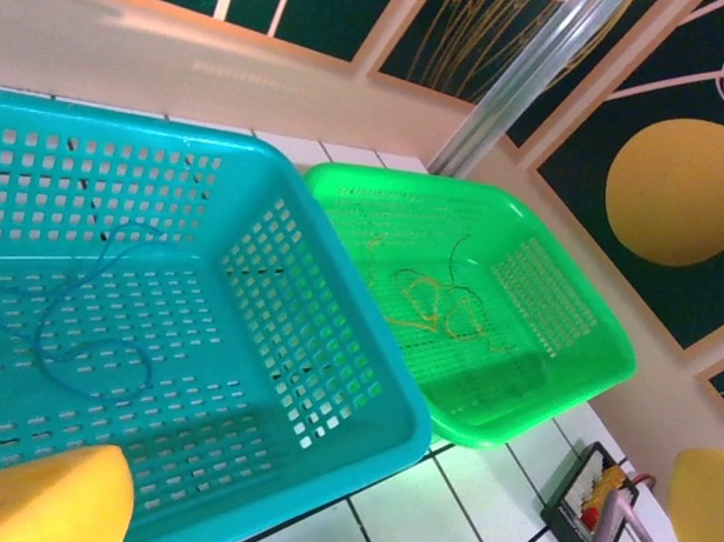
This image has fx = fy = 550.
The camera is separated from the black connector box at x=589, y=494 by 51.0cm.
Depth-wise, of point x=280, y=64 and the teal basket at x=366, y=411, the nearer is the teal basket at x=366, y=411.
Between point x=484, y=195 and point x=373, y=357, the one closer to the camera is point x=373, y=357.
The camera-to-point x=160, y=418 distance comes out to 34.5cm.
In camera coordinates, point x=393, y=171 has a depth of 52.4cm.
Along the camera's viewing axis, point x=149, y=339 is 37.6cm out.
